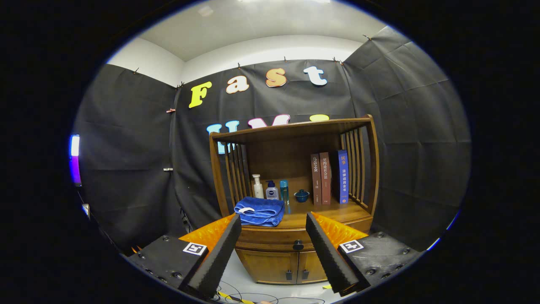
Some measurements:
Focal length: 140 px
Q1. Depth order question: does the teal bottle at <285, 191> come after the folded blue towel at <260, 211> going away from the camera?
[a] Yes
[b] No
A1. [a] Yes

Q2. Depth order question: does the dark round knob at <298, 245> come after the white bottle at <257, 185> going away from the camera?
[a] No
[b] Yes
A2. [a] No

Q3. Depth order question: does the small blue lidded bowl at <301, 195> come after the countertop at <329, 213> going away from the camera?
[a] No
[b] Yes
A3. [b] Yes

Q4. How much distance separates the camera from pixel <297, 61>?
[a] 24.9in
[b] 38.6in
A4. [b] 38.6in

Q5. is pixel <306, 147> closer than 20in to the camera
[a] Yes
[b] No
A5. [b] No

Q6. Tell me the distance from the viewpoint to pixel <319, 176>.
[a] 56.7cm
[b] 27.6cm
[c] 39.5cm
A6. [a] 56.7cm

